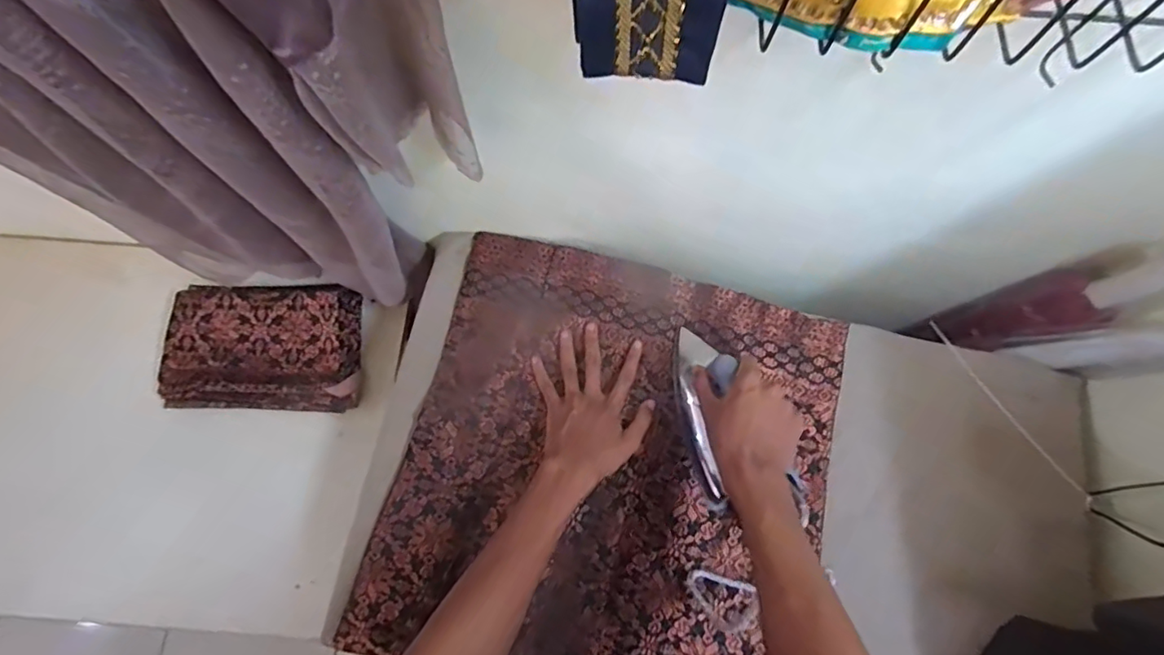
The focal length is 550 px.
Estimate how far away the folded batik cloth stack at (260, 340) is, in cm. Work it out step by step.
Edges: (163, 343), (361, 349)
Actual size ≈ 27.4 cm
Apparent size = √((361 − 163)² + (349 − 343)²) = 198 px
Depth = focal length × actual size / apparent size = 550 × 27.4 / 198 = 76.1 cm
